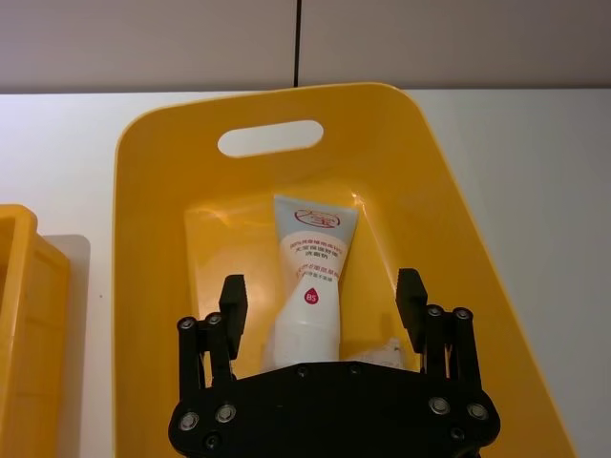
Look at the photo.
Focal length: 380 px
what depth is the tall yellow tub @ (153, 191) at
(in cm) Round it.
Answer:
27 cm.
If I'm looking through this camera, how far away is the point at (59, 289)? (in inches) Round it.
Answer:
11 in.
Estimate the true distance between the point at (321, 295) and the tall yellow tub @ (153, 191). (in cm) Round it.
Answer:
14 cm.
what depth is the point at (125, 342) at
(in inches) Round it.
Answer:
7 in.
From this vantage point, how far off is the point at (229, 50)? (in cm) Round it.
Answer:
38 cm.
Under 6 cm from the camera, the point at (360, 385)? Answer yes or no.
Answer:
No.
